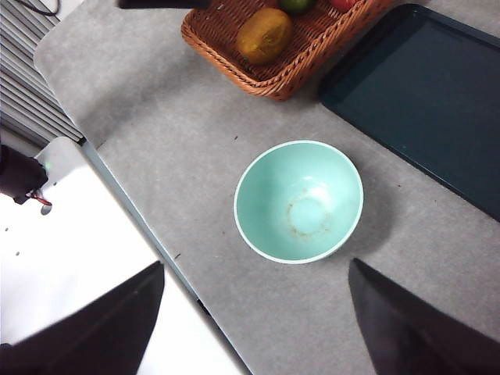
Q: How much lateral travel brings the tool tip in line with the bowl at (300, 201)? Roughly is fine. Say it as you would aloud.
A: Right two inches.
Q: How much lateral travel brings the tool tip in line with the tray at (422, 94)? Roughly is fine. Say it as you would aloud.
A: Right seven inches.
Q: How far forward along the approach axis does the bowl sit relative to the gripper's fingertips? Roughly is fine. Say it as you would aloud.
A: Nine inches.
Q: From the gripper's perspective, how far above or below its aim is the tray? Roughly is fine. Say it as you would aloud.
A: Up one inch.
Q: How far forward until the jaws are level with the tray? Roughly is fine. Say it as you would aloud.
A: Eleven inches.
